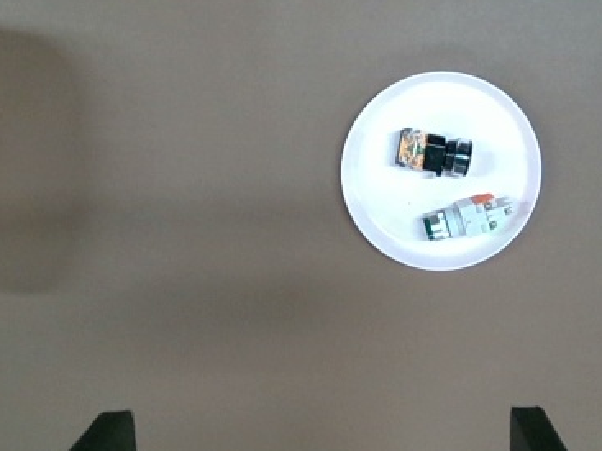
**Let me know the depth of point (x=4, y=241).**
~66.1 cm

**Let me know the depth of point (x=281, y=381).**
~65.3 cm

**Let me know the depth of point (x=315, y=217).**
~61.7 cm

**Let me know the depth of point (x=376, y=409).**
~64.7 cm

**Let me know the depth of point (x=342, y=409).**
~65.1 cm

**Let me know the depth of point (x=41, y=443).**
~69.8 cm

